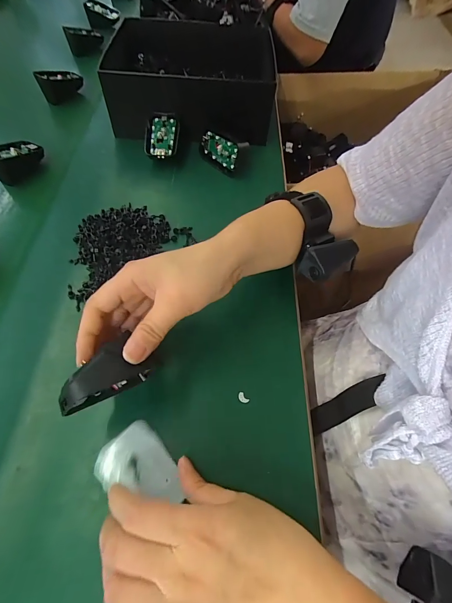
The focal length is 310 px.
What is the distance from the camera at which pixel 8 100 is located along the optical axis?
3.157 ft

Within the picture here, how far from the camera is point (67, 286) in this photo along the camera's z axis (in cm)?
31.9

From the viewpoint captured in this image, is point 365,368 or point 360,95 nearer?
point 365,368

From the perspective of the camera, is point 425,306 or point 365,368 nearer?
point 425,306

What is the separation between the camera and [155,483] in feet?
0.760

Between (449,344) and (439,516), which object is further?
(439,516)

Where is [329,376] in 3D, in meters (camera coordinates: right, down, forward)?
(0.107, 0.078, 0.316)

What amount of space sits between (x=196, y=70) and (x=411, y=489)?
64.6 cm

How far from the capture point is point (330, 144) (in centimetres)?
82.2

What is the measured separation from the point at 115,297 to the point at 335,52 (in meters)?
0.814

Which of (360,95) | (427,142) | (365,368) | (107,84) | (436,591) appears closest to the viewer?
(436,591)

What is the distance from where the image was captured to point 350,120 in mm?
801

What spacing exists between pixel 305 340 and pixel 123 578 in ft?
1.106

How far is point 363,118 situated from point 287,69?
0.237m

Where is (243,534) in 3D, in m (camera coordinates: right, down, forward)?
(0.010, 0.132, 0.174)

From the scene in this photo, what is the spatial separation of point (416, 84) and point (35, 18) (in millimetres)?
1003

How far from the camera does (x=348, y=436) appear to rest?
11.02 inches

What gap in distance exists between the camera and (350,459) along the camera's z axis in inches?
10.79

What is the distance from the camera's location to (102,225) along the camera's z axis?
352 mm

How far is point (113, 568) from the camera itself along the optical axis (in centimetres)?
16.8

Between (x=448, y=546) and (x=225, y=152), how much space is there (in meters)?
0.457

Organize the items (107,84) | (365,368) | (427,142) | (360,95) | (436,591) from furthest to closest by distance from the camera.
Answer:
(360,95)
(107,84)
(365,368)
(427,142)
(436,591)

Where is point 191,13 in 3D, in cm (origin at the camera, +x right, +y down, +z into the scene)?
(-6.3, -52.7, 56.0)
